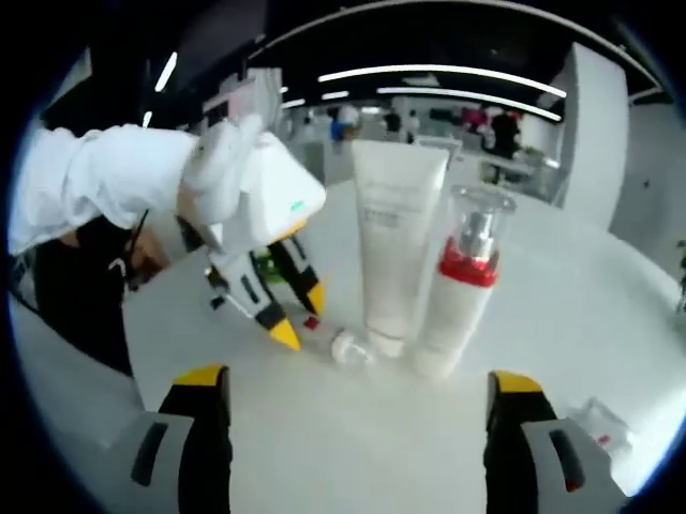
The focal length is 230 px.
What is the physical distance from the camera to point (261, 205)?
0.104 meters

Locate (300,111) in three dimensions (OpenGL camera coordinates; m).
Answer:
(-0.988, 2.742, -3.224)

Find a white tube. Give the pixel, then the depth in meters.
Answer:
(397, 241), 0.143 meters

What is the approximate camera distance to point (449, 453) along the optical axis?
0.413 ft

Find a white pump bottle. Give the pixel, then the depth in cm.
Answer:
[461,284], 12.1 cm

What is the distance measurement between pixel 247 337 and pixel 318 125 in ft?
10.052

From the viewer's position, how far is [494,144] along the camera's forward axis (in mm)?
2739

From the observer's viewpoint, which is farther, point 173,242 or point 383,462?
point 173,242

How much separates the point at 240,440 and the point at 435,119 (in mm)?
4390

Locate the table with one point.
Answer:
(600, 300)

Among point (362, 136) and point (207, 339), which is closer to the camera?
point (207, 339)

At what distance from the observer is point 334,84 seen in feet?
10.422

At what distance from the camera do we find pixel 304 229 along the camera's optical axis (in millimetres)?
453

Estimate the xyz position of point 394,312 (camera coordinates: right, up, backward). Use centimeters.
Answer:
(3.0, -3.5, -17.4)

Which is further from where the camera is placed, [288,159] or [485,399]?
[485,399]

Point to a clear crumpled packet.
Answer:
(595, 418)

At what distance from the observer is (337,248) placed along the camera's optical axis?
0.385m

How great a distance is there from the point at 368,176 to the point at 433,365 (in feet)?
0.507

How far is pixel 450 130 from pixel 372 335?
13.908 ft

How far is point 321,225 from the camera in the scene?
0.465m

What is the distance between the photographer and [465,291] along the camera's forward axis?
12.1cm
